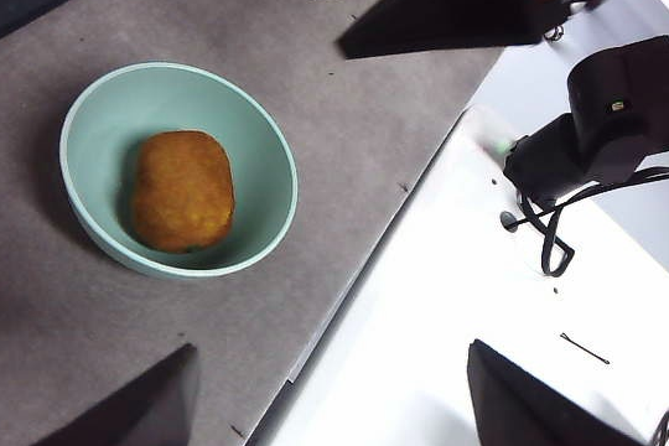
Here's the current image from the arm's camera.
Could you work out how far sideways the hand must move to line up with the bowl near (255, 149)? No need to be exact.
Left: 2 inches

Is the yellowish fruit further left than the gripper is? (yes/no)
Yes

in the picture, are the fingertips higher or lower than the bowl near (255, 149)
Lower

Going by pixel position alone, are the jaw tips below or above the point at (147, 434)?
Above

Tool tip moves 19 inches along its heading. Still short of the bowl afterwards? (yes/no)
No

